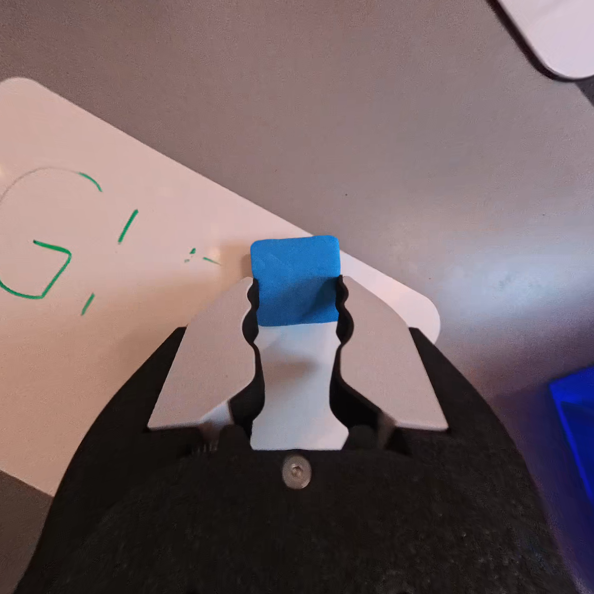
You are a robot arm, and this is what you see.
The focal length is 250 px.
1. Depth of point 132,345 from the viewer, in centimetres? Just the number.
16.2
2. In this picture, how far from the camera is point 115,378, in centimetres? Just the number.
16.2
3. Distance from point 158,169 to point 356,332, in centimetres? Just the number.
16.0
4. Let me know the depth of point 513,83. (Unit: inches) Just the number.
6.3
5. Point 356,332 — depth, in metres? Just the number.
0.090
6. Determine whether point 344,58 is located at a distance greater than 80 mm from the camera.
yes
